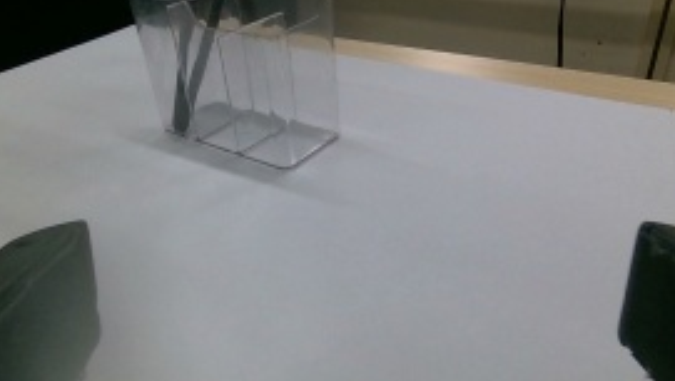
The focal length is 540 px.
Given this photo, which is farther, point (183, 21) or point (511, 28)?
point (511, 28)

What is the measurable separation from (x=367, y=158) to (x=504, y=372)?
0.172 metres

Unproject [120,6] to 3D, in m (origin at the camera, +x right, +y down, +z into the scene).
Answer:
(-0.404, -0.344, 0.992)

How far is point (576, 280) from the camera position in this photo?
23.9 cm

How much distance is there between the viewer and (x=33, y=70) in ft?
1.815

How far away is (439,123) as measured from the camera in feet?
1.237

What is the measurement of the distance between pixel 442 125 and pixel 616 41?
1216 millimetres

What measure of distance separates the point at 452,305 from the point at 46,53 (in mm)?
910

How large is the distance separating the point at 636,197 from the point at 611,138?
0.222 ft

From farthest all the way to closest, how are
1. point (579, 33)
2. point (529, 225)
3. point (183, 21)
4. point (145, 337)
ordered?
point (579, 33) → point (183, 21) → point (529, 225) → point (145, 337)

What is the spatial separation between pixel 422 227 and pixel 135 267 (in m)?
0.146

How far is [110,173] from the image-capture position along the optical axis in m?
0.350

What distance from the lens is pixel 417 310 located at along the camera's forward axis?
0.754 feet

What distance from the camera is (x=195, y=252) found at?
27.3 cm

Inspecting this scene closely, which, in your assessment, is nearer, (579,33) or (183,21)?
(183,21)

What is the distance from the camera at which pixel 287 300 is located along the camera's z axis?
240 millimetres

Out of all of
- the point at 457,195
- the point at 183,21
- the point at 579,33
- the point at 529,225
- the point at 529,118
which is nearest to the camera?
the point at 529,225

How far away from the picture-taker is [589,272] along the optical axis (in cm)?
24.3

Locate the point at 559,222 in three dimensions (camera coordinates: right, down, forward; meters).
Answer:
(0.109, 0.016, 0.274)

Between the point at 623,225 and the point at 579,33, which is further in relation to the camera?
the point at 579,33

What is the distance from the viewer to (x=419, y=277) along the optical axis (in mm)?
247

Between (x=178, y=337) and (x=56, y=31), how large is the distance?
34.07 inches

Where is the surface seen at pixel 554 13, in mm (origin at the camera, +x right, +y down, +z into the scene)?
(545, -447, 1405)
